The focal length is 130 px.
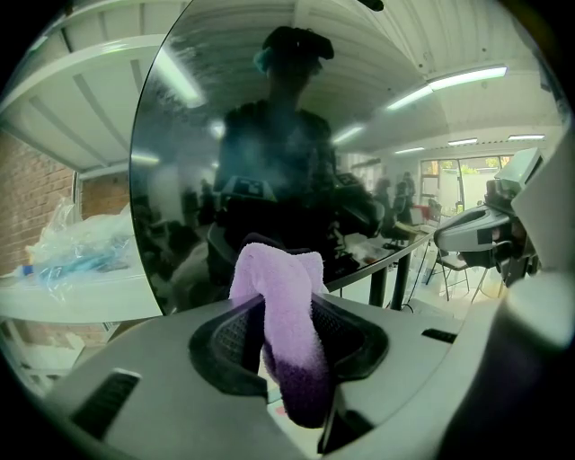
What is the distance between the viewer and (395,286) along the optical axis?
1.590 feet
